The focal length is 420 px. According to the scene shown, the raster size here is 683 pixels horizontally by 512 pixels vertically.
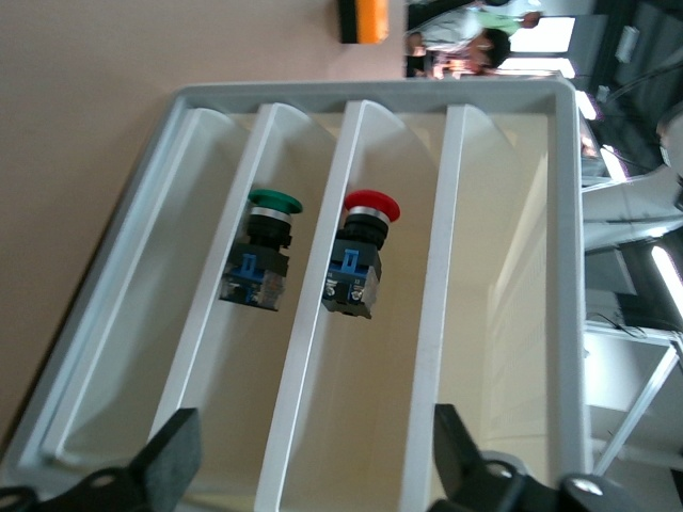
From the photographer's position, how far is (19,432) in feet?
0.759

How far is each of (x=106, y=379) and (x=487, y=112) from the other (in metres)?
0.302

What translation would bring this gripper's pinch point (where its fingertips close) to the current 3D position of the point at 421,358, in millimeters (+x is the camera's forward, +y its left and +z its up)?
(40, -48, 14)

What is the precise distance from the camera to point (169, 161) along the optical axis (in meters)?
0.300

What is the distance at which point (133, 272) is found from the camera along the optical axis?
0.273 metres

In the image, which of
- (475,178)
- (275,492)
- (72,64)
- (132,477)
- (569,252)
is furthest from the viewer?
(475,178)

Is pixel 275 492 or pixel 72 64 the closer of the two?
pixel 275 492

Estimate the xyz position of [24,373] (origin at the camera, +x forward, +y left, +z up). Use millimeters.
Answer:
(236, 185, -65)

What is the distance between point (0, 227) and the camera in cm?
21.5

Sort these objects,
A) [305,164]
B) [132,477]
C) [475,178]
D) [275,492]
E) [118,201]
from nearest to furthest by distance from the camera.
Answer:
[132,477], [275,492], [118,201], [475,178], [305,164]

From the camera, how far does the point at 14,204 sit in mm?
220

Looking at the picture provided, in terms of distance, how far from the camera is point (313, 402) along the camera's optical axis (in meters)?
0.226

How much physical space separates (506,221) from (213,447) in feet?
0.957

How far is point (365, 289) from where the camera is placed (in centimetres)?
24.2

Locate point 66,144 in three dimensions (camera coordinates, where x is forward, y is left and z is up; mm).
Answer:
(244, 166, 69)

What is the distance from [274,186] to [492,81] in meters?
0.166

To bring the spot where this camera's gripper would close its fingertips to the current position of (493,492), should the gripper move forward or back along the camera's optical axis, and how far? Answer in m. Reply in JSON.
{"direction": "back", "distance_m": 0.067}

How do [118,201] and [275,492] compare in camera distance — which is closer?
[275,492]

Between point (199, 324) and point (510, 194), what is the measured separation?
0.833 ft

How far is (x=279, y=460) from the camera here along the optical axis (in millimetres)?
192

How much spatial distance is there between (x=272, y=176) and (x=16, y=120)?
15.0 centimetres

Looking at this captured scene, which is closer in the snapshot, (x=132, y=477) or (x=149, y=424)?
(x=132, y=477)

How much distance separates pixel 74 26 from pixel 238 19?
0.196 m

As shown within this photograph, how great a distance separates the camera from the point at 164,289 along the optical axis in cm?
30.4

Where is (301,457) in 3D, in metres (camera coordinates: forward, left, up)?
(0.217, 0.023, -0.104)

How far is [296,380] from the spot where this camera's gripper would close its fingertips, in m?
0.047

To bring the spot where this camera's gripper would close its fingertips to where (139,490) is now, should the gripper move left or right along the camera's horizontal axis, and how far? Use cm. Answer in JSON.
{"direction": "left", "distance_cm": 4.4}
